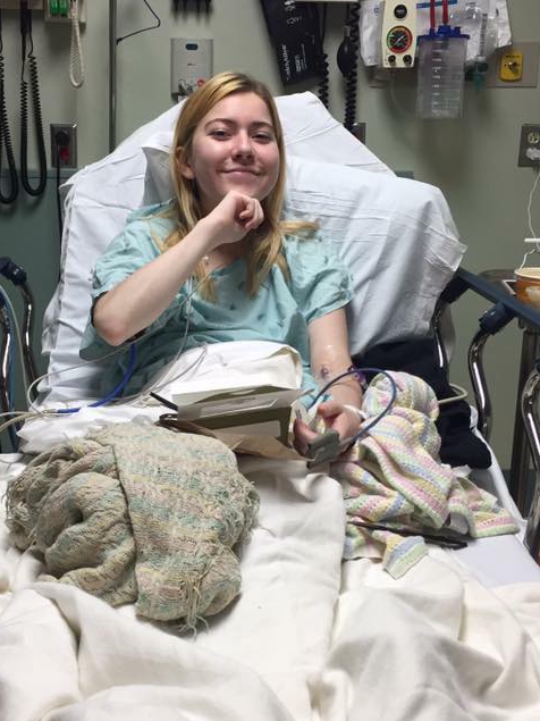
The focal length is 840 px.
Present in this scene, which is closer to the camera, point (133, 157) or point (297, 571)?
point (297, 571)

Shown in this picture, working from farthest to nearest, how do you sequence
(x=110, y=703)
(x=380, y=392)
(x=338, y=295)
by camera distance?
(x=338, y=295) > (x=380, y=392) > (x=110, y=703)

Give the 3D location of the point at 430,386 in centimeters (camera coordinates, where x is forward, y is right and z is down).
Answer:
(169, 32, 5)

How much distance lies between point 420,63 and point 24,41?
43.4 inches

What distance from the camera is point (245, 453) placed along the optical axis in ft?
4.24

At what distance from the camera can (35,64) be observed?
232 cm

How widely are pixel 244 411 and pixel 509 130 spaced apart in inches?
65.3

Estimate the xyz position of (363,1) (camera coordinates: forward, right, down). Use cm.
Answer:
(237, 26, -100)

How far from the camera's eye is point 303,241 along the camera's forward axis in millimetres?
1866

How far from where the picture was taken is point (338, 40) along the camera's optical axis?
242 centimetres

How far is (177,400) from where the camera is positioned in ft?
4.14

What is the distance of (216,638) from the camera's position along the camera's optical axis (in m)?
0.96

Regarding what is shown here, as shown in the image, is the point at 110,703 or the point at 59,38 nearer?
the point at 110,703

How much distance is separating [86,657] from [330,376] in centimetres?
91

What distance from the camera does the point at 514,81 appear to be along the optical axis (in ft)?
8.12

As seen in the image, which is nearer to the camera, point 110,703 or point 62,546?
point 110,703

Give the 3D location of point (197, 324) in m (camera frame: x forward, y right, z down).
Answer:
(1.71, -0.15, -0.07)

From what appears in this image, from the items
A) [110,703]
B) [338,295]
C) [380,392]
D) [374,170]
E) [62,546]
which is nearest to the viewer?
[110,703]

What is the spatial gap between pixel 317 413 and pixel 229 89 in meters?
0.76

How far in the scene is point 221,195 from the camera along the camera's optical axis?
5.78ft

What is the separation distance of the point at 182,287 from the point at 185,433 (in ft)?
1.81

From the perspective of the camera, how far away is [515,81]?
2.47 metres

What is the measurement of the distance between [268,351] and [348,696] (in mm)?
779
